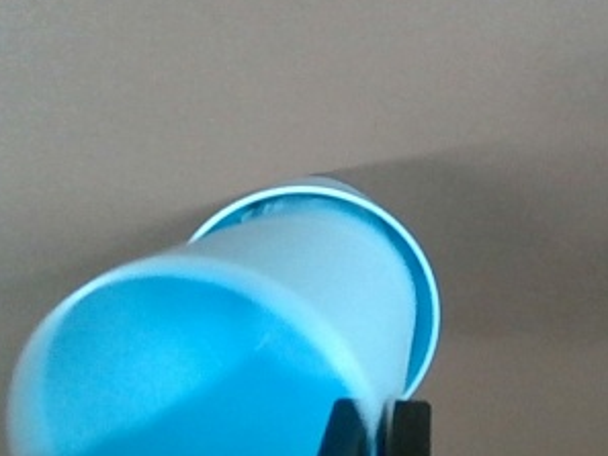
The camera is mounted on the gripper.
Question: Please report the distance between the lens and the spot at pixel <553, 168>.
Answer: about 29.3cm

Question: Hey, which is nearer the camera, the pale blue cup at <189, 383> or the spot at pixel <129, 7>?
Answer: the pale blue cup at <189, 383>

Question: How much distance separates the camera from the spot at pixel <74, 326>?
Answer: about 18.7cm

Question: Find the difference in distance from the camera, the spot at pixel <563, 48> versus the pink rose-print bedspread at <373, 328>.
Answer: pink rose-print bedspread not visible

